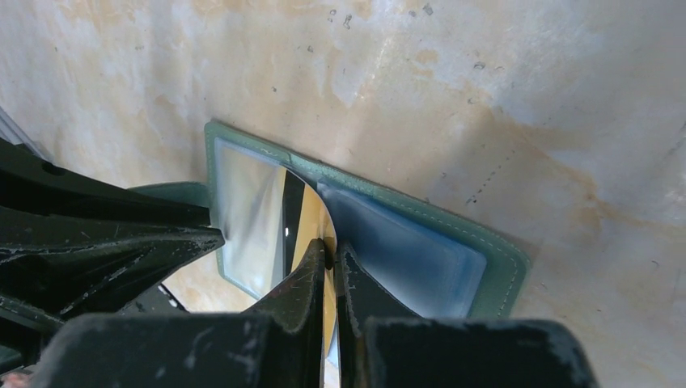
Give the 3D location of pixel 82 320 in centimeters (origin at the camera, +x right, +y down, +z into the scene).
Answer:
(-2.5, 1.2, 3.3)

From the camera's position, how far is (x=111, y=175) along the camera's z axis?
0.954ft

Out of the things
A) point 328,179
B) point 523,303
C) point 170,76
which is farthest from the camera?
point 170,76

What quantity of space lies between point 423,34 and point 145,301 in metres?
0.359

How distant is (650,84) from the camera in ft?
0.260

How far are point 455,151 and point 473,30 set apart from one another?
3.5 centimetres

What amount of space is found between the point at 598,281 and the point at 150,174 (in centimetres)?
25.7

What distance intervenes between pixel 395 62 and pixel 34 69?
1.164 ft

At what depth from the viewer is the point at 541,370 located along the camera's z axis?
0.030 m

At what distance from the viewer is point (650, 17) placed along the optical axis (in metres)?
0.076

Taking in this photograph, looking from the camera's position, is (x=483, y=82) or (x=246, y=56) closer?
(x=483, y=82)

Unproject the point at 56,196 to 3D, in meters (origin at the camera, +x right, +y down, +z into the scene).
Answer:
(-0.128, 0.000, 0.154)

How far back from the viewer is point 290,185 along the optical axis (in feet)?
0.519

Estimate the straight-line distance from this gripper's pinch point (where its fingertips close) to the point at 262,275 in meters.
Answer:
0.068

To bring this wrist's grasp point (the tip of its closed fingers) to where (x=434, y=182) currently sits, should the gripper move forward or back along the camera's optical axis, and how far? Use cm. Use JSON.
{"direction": "back", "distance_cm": 2.9}

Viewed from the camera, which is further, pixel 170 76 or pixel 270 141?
pixel 170 76

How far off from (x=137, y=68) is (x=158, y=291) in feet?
0.667

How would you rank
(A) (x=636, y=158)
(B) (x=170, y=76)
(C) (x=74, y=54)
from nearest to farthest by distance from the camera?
1. (A) (x=636, y=158)
2. (B) (x=170, y=76)
3. (C) (x=74, y=54)

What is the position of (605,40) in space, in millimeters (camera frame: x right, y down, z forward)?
(61, -36, 81)

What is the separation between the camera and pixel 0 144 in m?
0.145

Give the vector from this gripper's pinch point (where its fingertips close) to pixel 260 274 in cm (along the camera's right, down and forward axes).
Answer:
(-4.3, 2.4, 4.9)

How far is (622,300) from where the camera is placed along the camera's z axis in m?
0.099

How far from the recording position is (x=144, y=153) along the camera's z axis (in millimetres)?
239

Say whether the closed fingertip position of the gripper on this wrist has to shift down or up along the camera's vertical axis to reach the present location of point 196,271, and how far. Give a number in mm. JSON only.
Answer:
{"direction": "down", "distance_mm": 35}

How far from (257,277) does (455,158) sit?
5.39 inches

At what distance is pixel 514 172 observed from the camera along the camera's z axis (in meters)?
0.103

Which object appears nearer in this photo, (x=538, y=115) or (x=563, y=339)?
(x=563, y=339)
